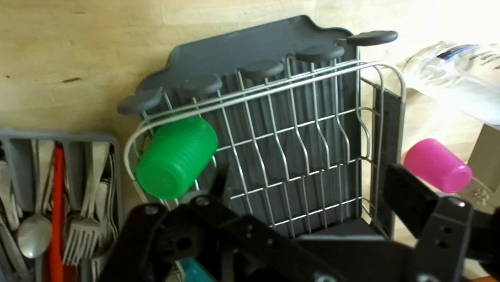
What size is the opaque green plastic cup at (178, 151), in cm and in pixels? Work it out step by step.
Actual size ~ 10.4 cm
Edges: (149, 193), (202, 118)
Size in the image = sqrt((202 - 149)**2 + (193 - 118)**2) = 92 px
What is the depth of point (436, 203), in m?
0.117
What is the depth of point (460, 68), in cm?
41.0
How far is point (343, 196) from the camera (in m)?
0.492
